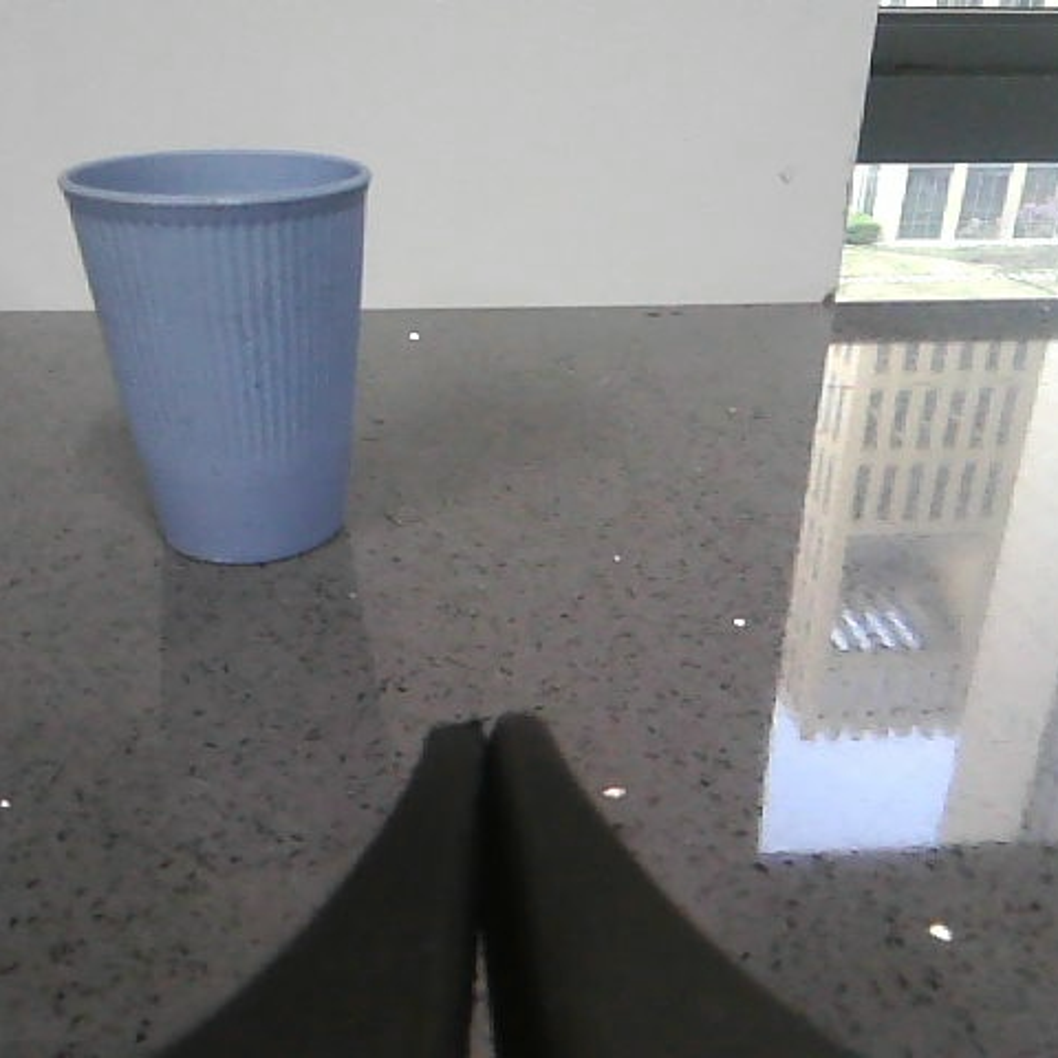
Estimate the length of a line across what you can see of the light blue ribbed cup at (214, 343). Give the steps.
Actual size ≈ 12.0 cm
Edge pixels: (214, 150), (214, 560)
Size in pixels = 560 − 150 = 410 px
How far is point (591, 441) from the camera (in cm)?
41.0
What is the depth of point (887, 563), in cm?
32.4
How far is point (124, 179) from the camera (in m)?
0.303
